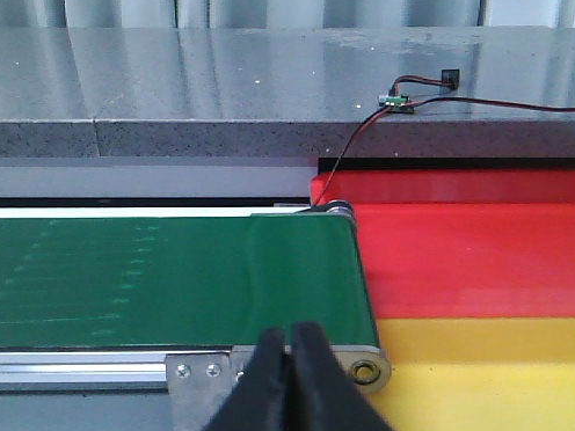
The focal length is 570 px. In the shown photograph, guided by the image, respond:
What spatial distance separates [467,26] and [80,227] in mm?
973

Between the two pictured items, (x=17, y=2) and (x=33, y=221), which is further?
(x=17, y=2)

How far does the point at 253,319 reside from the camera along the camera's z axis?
0.313 m

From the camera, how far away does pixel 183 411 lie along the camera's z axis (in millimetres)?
303

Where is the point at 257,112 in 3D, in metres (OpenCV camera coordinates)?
(-0.030, -0.104, 0.578)

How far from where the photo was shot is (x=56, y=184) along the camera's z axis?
1.979ft

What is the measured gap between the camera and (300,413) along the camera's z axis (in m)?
0.088

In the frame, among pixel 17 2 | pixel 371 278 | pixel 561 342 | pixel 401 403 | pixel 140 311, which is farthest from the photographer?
pixel 17 2

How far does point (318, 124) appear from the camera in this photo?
55.5 centimetres

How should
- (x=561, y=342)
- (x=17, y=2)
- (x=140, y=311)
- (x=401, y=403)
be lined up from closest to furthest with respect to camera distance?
(x=140, y=311) → (x=401, y=403) → (x=561, y=342) → (x=17, y=2)

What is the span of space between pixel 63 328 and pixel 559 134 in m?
0.476

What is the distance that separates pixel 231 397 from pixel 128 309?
0.250m

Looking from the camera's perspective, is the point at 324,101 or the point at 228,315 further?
the point at 324,101

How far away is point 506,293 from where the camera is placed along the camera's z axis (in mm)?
450

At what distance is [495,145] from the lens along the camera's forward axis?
1.838 feet

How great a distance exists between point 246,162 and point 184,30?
0.567m

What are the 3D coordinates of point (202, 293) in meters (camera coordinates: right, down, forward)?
(-0.050, 0.046, 0.336)

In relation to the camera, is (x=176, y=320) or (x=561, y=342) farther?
(x=561, y=342)

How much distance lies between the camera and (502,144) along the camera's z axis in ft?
1.838

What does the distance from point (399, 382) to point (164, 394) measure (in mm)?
148

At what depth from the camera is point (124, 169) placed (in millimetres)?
593

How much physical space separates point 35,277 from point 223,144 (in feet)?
0.840

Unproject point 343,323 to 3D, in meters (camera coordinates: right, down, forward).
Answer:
(0.030, 0.058, 0.308)
